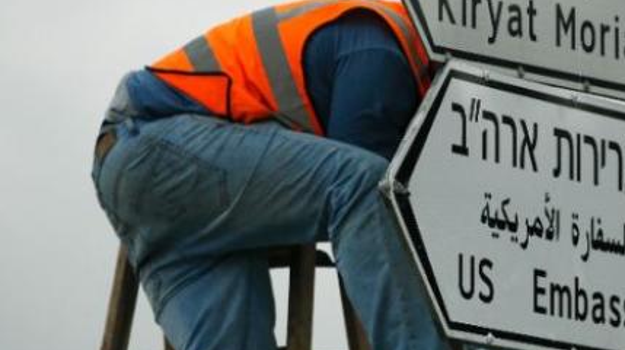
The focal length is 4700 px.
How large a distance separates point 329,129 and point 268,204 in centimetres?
29

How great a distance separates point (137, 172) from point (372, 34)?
0.65 metres

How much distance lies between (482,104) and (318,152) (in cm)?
168

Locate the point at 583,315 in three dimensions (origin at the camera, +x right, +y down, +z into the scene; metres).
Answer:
(0.53, 0.27, 9.10)

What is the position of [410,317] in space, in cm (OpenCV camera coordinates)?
(21, 30, 995)

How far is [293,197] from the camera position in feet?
34.8

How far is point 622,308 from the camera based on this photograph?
928cm

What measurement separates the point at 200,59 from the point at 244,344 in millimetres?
725

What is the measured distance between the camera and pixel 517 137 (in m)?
9.07

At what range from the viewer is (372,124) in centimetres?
1082

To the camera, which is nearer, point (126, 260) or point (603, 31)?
point (603, 31)

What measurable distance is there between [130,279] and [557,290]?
3194mm

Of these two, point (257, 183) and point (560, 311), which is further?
point (257, 183)

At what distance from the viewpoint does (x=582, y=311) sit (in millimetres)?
9099

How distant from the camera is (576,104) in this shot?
934 cm

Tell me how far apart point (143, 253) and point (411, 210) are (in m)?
2.70

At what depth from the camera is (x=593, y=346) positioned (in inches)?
359

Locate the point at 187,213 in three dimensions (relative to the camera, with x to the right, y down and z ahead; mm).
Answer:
(-294, 91, 11037)

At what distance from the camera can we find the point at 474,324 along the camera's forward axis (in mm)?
8721

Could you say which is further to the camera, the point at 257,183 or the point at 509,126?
the point at 257,183

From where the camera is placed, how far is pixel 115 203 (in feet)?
37.1
